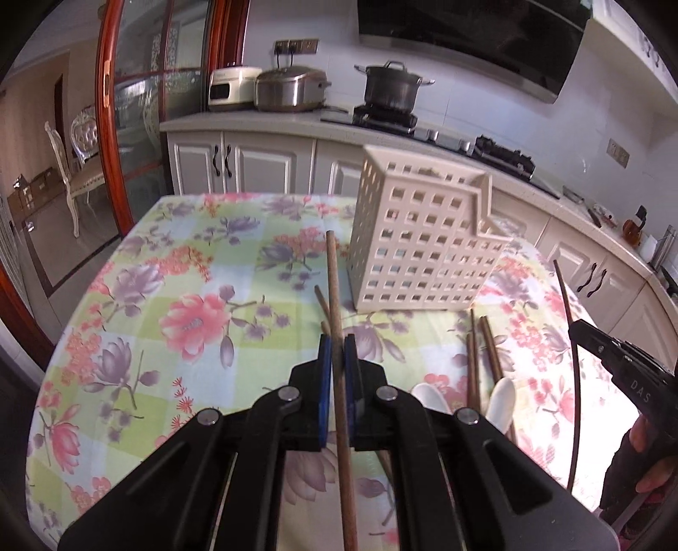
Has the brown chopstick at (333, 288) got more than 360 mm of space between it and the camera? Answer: No
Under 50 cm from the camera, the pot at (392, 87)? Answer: No
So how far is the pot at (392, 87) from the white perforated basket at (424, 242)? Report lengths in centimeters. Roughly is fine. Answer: 80 cm
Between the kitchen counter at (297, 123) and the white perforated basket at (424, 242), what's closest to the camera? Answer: The white perforated basket
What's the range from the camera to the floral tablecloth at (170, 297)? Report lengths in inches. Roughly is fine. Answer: 10 in
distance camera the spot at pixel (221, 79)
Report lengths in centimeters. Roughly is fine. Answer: 83 cm
